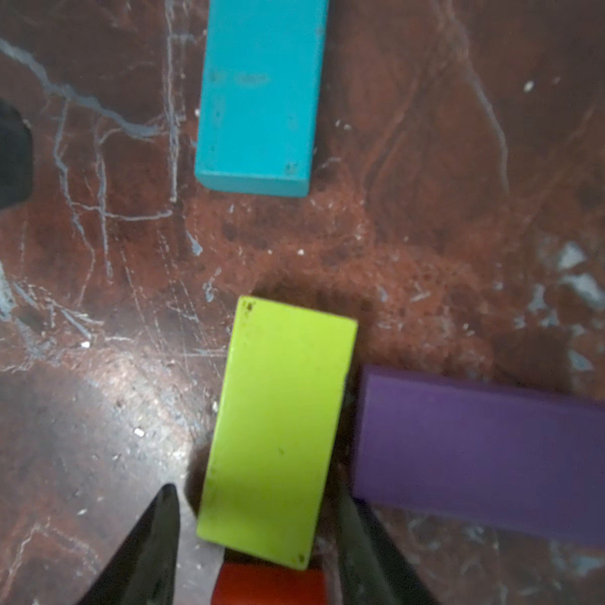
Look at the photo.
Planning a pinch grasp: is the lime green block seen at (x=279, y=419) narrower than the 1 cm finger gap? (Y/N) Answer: N
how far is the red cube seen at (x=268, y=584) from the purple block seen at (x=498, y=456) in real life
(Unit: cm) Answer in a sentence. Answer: The purple block seen at (x=498, y=456) and the red cube seen at (x=268, y=584) are 6.6 cm apart.
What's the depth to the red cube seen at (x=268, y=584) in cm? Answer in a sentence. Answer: The red cube seen at (x=268, y=584) appears at a camera distance of 9.2 cm.
